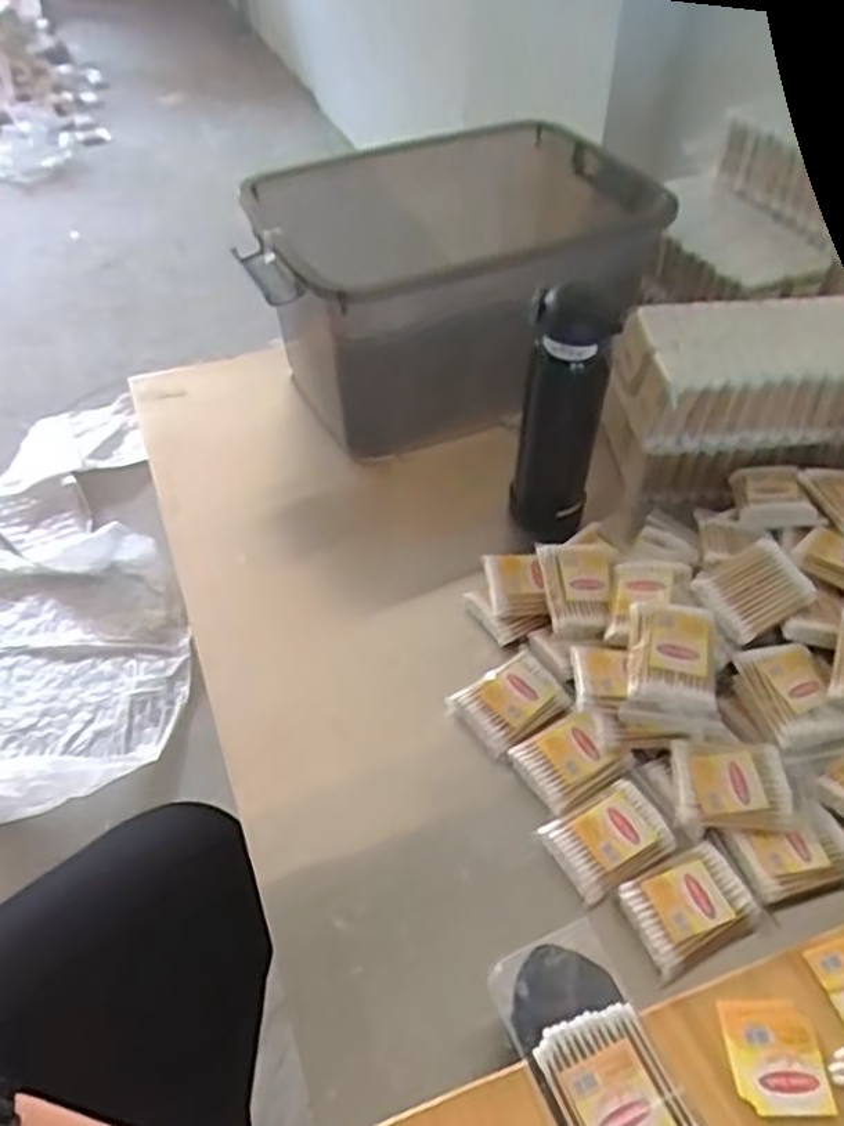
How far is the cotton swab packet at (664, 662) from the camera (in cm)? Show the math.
Edges: (670, 604), (670, 734)
True span ≈ 9.0 cm
Apparent span = 734 - 604 = 130 px
Focal length ≈ 840 px
Depth = focal length · true span / apparent span = 840 · 9.0 / 130 = 58.2 cm
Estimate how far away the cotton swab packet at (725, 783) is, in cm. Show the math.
Edges: (674, 787), (791, 787)
True span ≈ 7.8 cm
Apparent span = 791 - 674 = 117 px
Depth = focal length · true span / apparent span = 840 · 7.8 / 117 = 56.0 cm
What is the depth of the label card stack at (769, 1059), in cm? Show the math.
Edges: (717, 1003), (836, 1114)
True span ≈ 8.2 cm
Apparent span = √((836 - 717)² + (1114 - 1003)²) = 163 px
Depth = focal length · true span / apparent span = 840 · 8.2 / 163 = 42.3 cm
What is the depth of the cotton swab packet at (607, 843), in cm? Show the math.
Edges: (561, 870), (656, 806)
True span ≈ 7.5 cm
Apparent span = √((656 - 561)² + (870 - 806)²) = 115 px
Depth = focal length · true span / apparent span = 840 · 7.5 / 115 = 54.8 cm
